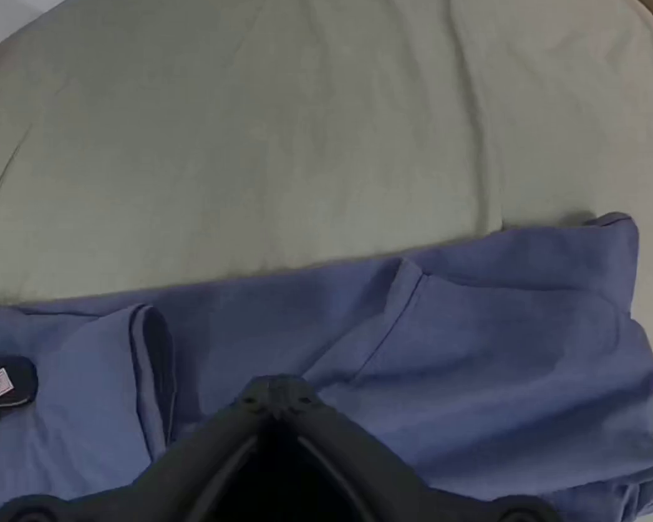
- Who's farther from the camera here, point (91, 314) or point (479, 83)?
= point (479, 83)
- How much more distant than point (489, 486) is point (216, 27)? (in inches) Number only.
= 7.4
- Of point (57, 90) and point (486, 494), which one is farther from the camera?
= point (57, 90)
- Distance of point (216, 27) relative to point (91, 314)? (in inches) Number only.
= 12.8
